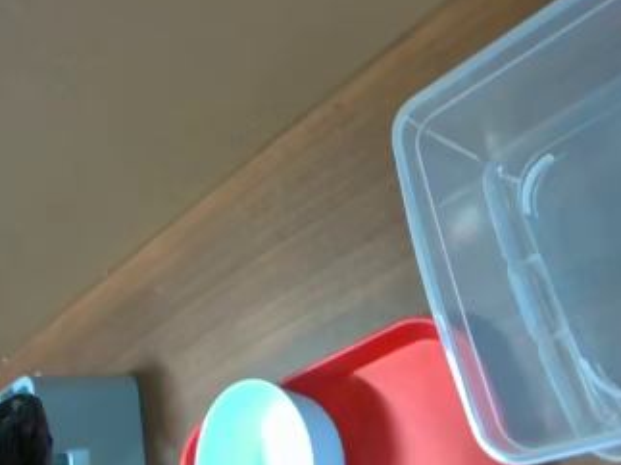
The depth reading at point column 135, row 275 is 0.68 metres.
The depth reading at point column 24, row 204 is 0.57 metres.
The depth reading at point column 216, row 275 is 0.58 metres.
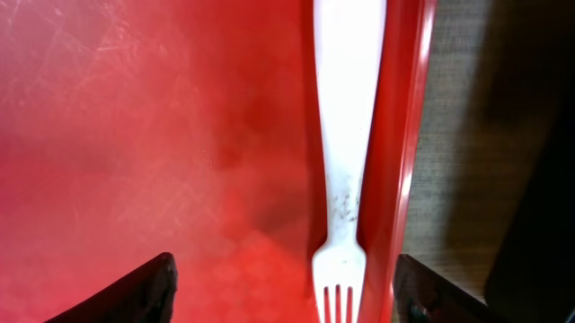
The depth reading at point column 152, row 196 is 0.13 metres.
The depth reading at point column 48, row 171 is 0.12 metres.
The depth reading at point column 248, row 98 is 0.11 metres.
